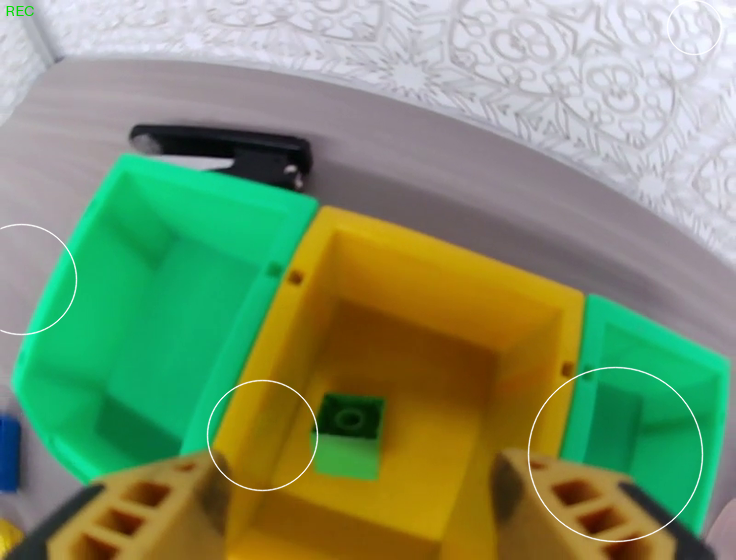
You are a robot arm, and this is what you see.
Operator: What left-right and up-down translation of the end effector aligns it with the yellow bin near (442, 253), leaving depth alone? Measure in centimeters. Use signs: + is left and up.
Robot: [-2.9, +2.6]
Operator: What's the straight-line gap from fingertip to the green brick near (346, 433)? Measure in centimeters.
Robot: 7.8
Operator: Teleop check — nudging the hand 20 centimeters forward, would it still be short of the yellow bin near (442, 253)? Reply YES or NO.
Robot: NO.
